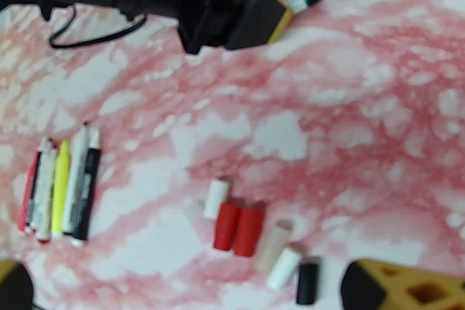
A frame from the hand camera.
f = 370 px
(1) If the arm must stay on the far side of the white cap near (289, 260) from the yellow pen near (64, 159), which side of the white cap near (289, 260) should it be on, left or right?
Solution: Right.
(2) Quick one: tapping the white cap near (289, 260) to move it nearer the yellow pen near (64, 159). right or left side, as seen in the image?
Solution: Right.
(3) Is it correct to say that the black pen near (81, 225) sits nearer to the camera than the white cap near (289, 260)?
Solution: No.
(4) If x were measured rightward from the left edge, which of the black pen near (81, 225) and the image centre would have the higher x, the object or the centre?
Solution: The centre.
